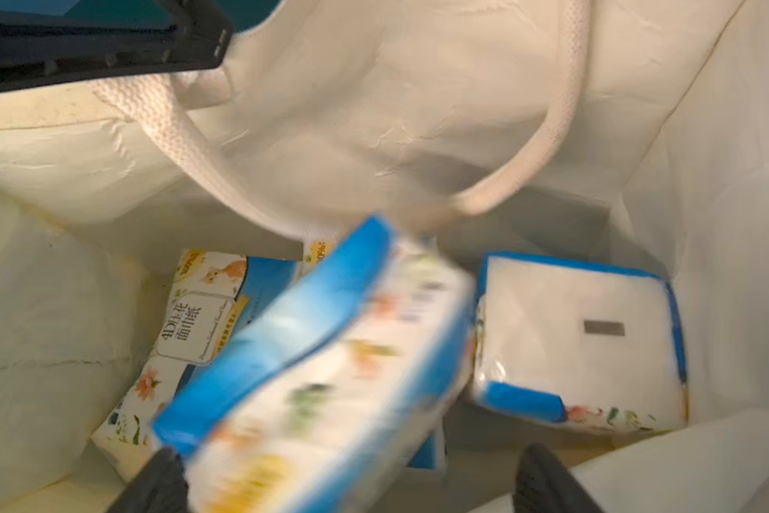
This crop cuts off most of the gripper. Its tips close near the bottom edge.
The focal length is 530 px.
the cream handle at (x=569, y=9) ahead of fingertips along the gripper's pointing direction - 143 mm.
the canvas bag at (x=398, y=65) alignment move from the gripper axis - Right 28 mm, up 29 mm.
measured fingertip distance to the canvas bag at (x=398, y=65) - 187 mm.
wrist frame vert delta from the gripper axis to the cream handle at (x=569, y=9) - Up 58 mm.
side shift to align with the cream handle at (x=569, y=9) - Right 86 mm.
